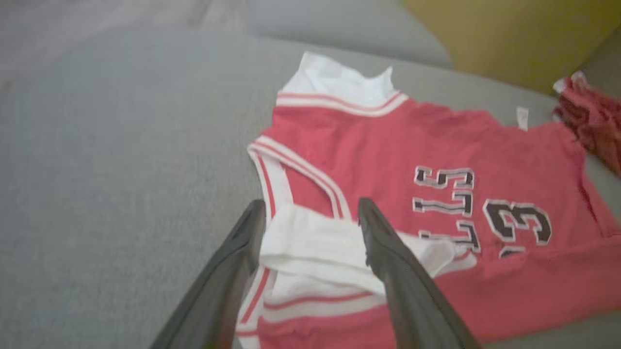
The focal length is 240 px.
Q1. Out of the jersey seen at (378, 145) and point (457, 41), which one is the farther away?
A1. Point (457, 41) is more distant.

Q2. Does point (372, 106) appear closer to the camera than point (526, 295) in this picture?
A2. No

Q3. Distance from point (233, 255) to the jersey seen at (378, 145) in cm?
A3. My estimate is 20.7cm.

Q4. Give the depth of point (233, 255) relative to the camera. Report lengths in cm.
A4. 7.6cm or so.

